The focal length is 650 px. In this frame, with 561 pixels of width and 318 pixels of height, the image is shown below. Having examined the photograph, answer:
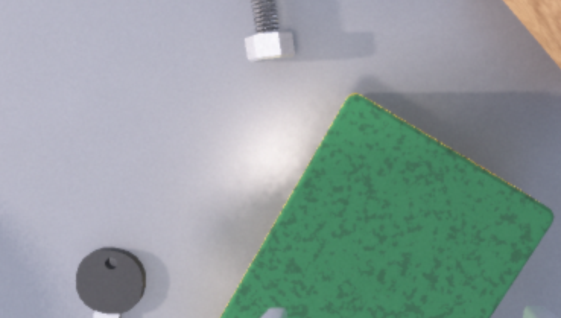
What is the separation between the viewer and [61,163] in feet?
0.71

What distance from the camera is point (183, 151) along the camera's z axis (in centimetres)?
21.2

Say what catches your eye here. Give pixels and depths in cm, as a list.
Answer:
- sponge [376, 288]: 17.8 cm
- key [108, 306]: 21.7 cm
- bolt [263, 2]: 19.5 cm

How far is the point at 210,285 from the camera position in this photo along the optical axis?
21.7 cm

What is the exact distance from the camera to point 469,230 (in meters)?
0.17

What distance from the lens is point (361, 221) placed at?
6.93 inches

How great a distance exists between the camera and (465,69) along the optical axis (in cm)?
19.9

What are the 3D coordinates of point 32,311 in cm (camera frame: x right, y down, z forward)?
(-8.2, 5.2, 22.5)

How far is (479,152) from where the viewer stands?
0.662 ft

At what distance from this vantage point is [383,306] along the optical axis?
178mm

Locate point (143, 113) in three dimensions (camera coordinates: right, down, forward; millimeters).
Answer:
(-42, -14, 212)
